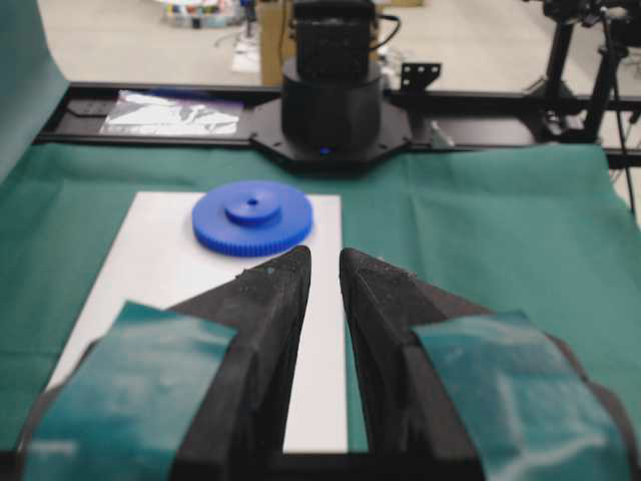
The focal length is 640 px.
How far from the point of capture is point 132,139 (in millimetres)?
673

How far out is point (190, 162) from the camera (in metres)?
0.654

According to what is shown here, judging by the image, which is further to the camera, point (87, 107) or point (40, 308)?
point (87, 107)

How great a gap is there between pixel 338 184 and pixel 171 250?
177mm

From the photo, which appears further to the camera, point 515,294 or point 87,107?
point 87,107

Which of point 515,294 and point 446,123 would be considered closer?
point 515,294

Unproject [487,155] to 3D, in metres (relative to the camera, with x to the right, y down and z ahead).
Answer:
(0.176, -0.079, 0.629)

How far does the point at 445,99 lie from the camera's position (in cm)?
76.7

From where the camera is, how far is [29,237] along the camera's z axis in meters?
0.555

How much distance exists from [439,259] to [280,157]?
0.199 metres

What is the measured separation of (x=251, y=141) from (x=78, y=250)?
20.8cm

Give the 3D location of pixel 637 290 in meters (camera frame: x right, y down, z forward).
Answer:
(0.253, 0.042, 0.487)

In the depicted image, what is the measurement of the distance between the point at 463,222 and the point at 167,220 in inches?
10.32

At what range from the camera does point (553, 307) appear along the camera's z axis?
469 mm

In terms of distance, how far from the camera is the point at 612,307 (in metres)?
0.470

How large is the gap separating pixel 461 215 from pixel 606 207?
0.140 meters

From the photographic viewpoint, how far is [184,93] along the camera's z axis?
77.8 centimetres

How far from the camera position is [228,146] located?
0.675m

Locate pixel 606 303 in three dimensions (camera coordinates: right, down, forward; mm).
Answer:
(222, 50, 474)

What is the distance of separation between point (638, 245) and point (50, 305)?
48.3cm

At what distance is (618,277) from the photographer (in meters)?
0.501
